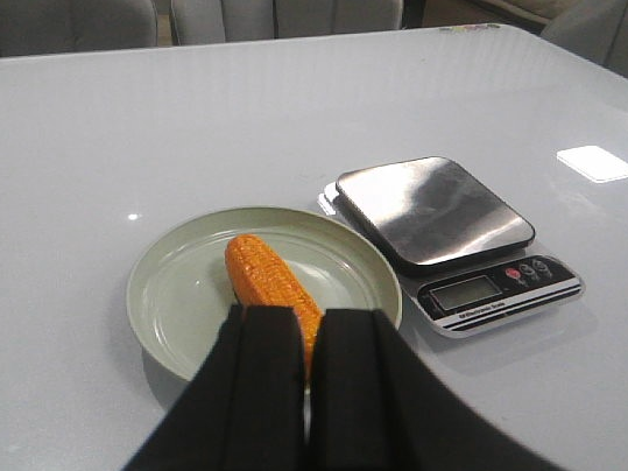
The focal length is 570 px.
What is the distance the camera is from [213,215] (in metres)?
0.478

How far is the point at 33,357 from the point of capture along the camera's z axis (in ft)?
1.264

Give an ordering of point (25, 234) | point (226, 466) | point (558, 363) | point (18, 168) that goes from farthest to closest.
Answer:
point (18, 168) > point (25, 234) > point (558, 363) > point (226, 466)

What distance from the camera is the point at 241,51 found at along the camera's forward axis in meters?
0.874

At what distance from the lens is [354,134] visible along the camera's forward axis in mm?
686

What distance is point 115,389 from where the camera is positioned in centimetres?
36.9

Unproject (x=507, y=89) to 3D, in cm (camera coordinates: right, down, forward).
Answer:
(28.4, -21.5, 84.0)

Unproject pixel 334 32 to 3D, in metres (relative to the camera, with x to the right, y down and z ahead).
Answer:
(0.045, -0.440, 1.226)

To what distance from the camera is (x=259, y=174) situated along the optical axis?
0.596m

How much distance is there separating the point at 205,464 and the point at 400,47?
95.5cm

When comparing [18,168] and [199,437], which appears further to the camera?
[18,168]

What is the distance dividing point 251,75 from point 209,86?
73 mm

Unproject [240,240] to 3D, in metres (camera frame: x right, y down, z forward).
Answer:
(-0.056, 0.004, 0.431)

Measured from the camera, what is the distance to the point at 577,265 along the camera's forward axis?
0.520m

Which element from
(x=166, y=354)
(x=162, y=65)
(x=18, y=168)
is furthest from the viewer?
(x=162, y=65)

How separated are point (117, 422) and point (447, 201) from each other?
1.054 feet

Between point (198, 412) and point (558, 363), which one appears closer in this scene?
point (198, 412)

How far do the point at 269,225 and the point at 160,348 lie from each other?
0.154m

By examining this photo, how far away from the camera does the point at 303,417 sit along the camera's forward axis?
0.085 metres

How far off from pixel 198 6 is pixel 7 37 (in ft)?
1.116

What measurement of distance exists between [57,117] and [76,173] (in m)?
0.130

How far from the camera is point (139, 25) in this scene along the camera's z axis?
993 millimetres

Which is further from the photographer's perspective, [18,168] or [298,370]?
[18,168]
